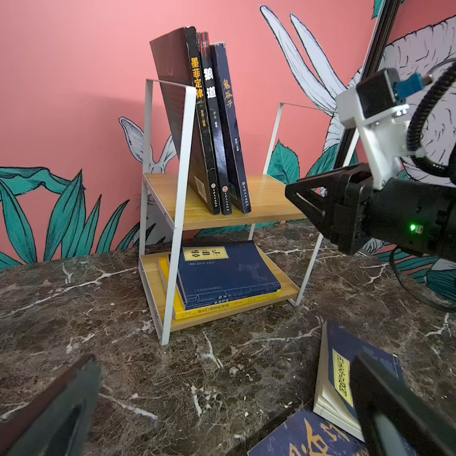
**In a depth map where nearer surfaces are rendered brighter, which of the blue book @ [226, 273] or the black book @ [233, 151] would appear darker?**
the blue book

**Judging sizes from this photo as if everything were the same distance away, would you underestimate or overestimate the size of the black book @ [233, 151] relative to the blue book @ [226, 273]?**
overestimate

